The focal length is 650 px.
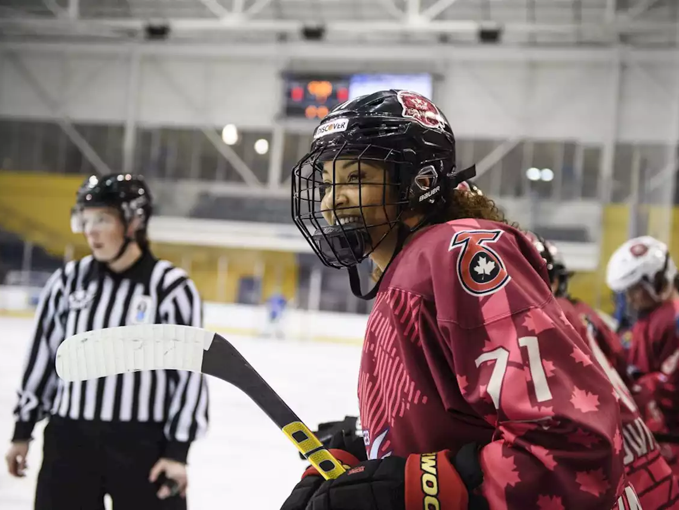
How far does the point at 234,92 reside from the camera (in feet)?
33.9

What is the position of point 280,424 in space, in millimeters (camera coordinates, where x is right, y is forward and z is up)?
(-63, 692, -182)

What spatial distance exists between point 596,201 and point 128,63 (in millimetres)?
7164

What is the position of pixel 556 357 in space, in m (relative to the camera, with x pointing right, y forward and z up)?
(0.19, 0.57, -0.09)

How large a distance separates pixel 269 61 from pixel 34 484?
8973 mm

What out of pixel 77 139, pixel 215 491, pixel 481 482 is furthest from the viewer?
pixel 77 139

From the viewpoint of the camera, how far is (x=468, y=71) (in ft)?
31.0

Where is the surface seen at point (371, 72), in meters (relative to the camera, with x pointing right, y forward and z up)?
(0.45, 9.04, 2.56)

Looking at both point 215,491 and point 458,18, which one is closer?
point 215,491

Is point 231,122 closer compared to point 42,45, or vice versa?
point 42,45

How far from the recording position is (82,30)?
8.84 metres

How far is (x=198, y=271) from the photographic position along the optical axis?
28.6 feet

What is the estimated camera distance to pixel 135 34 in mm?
8440

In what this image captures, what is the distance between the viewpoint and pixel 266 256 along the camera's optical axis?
909 cm

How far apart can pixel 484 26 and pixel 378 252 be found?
8340 mm

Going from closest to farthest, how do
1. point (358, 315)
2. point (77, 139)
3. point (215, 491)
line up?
point (215, 491) → point (358, 315) → point (77, 139)

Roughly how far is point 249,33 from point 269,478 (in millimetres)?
9046

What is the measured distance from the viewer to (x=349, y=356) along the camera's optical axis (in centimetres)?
308

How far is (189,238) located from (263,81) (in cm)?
278

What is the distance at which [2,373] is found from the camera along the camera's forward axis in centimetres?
397

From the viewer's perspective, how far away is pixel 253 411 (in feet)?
6.34

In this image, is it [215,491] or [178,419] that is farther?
[215,491]

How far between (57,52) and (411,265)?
9.71 m
